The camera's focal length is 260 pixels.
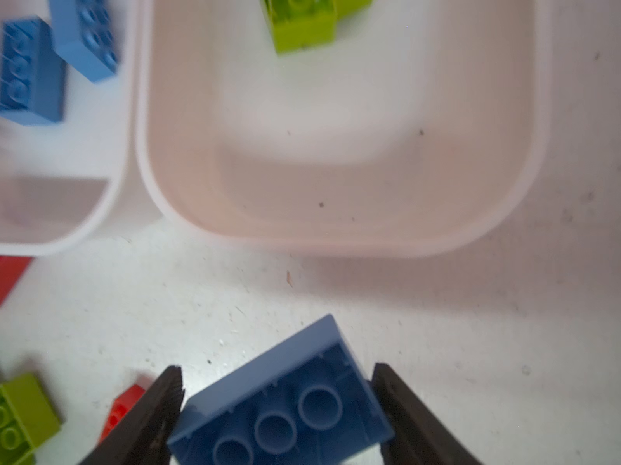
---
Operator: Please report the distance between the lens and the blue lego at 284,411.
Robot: 2.7 in
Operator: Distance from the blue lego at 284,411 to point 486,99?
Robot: 5.8 in
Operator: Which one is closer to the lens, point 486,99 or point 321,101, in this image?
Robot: point 486,99
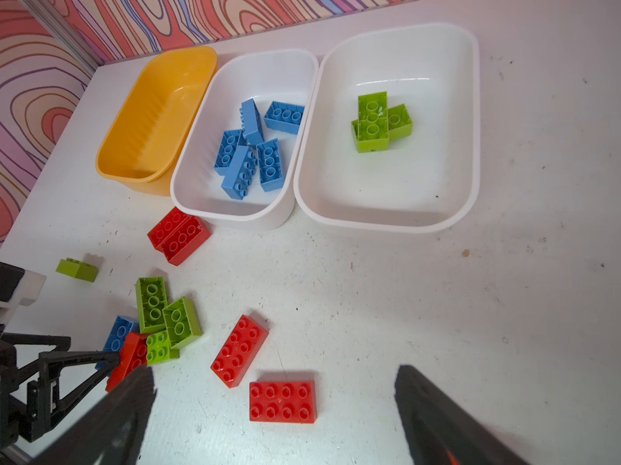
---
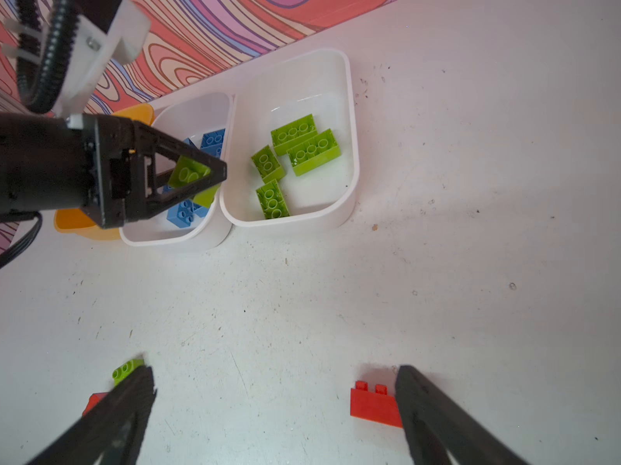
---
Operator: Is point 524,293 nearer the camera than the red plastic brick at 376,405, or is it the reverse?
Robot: the red plastic brick at 376,405
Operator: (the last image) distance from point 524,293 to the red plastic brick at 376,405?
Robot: 6.2 in
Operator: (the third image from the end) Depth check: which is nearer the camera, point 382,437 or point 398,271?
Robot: point 382,437
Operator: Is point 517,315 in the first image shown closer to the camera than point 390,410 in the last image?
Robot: yep
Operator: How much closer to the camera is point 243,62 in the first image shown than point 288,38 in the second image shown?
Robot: 11.8 in
